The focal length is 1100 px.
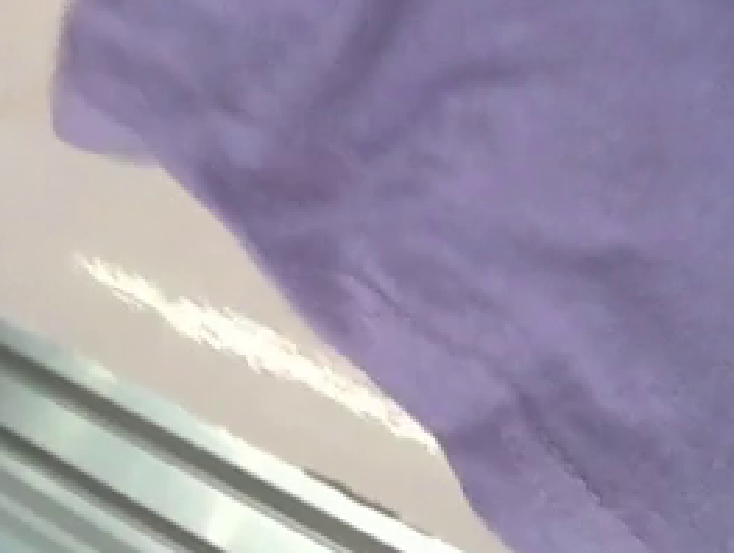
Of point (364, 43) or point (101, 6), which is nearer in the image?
point (364, 43)

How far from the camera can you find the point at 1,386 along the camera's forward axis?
273 mm

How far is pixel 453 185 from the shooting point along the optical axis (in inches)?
6.56

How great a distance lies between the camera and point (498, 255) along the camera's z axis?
16.8 centimetres

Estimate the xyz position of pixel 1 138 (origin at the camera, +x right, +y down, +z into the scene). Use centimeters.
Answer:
(-7.5, -2.9, 22.4)

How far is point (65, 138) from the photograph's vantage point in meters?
0.212

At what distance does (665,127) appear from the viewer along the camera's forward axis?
0.143 meters

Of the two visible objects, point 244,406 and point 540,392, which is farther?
point 244,406

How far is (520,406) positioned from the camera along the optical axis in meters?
0.182

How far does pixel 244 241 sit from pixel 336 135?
1.33 inches

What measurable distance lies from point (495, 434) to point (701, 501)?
0.035 m

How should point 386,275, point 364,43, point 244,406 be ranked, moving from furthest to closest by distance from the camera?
point 244,406 > point 386,275 > point 364,43

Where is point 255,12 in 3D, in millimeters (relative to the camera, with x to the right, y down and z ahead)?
(-18, -41, 171)

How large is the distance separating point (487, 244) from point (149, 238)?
0.075 meters

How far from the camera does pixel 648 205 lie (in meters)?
0.150

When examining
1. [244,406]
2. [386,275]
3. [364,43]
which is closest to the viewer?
[364,43]

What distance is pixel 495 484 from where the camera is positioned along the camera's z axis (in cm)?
19.4

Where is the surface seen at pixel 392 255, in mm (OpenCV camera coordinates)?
(4, -4, 180)

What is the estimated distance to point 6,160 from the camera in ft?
0.742

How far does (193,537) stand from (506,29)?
155mm

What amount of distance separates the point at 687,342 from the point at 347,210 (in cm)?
5.8

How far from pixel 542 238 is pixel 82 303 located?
4.52 inches

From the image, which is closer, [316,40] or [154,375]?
[316,40]
